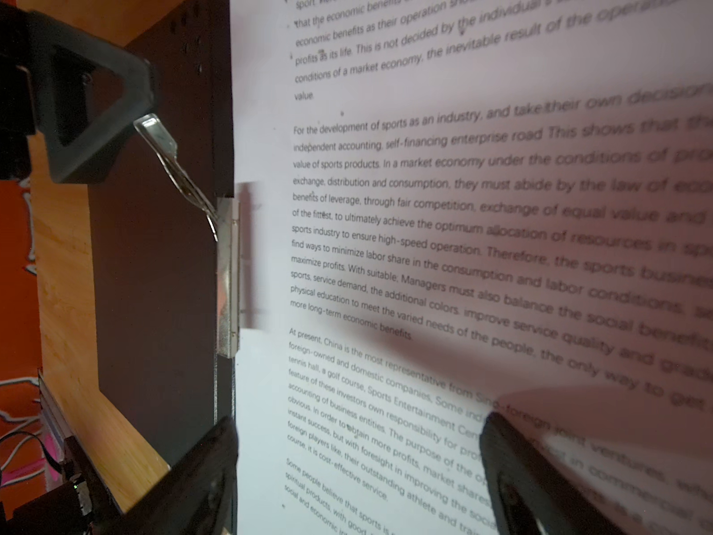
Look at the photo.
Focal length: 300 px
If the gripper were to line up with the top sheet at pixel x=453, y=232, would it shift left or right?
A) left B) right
B

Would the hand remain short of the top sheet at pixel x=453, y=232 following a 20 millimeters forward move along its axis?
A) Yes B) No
A

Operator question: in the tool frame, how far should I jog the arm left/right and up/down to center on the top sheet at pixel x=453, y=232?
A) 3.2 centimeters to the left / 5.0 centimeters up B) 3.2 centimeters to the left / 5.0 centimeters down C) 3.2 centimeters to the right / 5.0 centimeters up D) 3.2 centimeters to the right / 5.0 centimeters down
C

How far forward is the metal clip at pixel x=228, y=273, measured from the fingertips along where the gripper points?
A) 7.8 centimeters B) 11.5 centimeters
A

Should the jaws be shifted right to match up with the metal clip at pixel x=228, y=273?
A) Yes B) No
B

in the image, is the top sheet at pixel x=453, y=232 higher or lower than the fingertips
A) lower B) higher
B

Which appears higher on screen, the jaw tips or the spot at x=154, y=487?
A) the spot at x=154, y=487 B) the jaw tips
B

